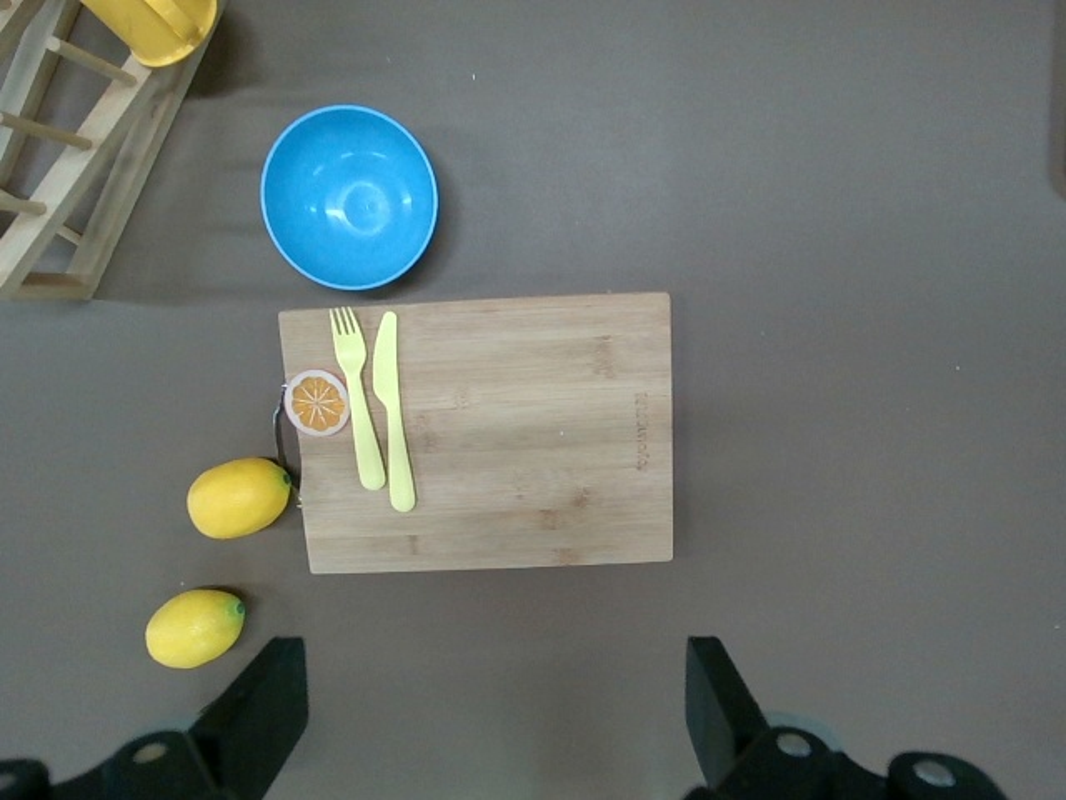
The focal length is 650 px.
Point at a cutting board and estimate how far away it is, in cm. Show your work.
Position in the image: (538, 409)
Edge pixels: (298, 439), (669, 427)
Apparent size = sqrt((669 - 298)^2 + (439 - 427)^2) = 371 px
Physical size: about 32.3 cm
Distance from the camera = focal length * physical size / apparent size = 650 * 32.3 / 371 = 56.6 cm
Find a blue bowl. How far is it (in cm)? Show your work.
Position in the image: (350, 184)
Edge pixels: (348, 105), (348, 289)
Apparent size = 289 - 105 = 184 px
Physical size: about 13.5 cm
Distance from the camera = focal length * physical size / apparent size = 650 * 13.5 / 184 = 47.7 cm
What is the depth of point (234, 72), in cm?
51.9
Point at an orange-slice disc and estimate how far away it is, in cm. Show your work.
Position in the image: (317, 395)
Edge pixels: (317, 370), (317, 435)
Apparent size = 435 - 370 = 65 px
Physical size: about 5.6 cm
Distance from the camera = focal length * physical size / apparent size = 650 * 5.6 / 65 = 56.0 cm
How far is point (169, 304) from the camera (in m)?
0.56
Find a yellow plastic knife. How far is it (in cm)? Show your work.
Position in the image: (387, 365)
Edge pixels: (381, 319), (401, 510)
Apparent size = sqrt((401 - 381)^2 + (510 - 319)^2) = 192 px
Physical size: about 16.7 cm
Distance from the camera = focal length * physical size / apparent size = 650 * 16.7 / 192 = 56.5 cm
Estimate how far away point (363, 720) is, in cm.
62.8
